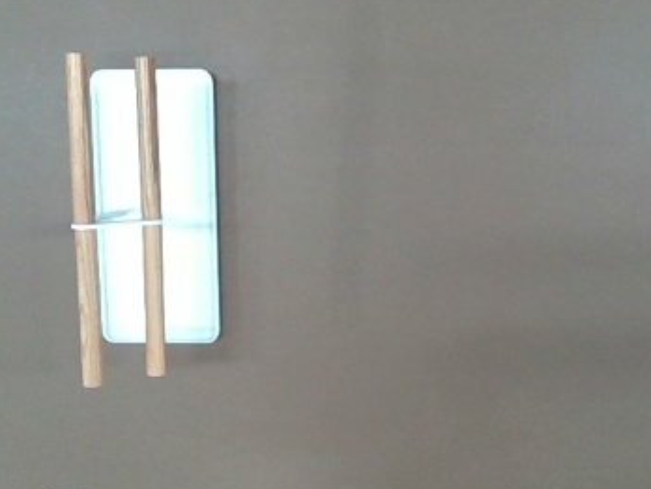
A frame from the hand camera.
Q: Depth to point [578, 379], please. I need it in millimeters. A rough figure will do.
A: 649 mm
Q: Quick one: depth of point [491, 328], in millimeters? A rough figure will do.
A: 648 mm
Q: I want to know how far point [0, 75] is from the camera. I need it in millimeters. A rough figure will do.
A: 645 mm
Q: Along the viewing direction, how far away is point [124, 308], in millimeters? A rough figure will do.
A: 660 mm
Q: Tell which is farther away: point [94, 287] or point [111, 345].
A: point [111, 345]
